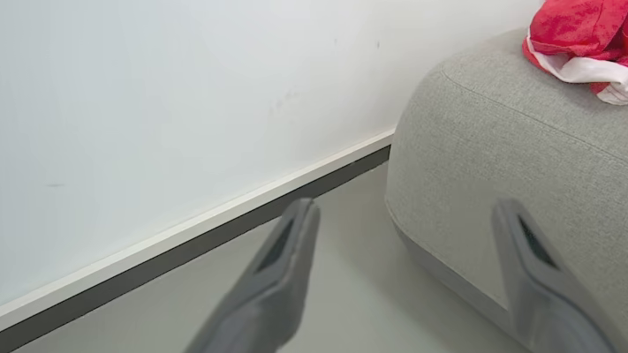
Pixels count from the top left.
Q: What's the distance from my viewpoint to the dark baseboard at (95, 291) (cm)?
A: Looks like 61.4 cm.
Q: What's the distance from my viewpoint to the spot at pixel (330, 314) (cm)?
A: Looks like 60.5 cm.
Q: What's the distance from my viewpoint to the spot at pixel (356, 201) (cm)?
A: Looks like 79.1 cm.
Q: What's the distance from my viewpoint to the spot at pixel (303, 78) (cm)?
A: Looks like 65.9 cm.
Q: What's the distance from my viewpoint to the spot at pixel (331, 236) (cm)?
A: Looks like 72.5 cm.
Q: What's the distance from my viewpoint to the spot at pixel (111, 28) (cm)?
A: Looks like 48.1 cm.
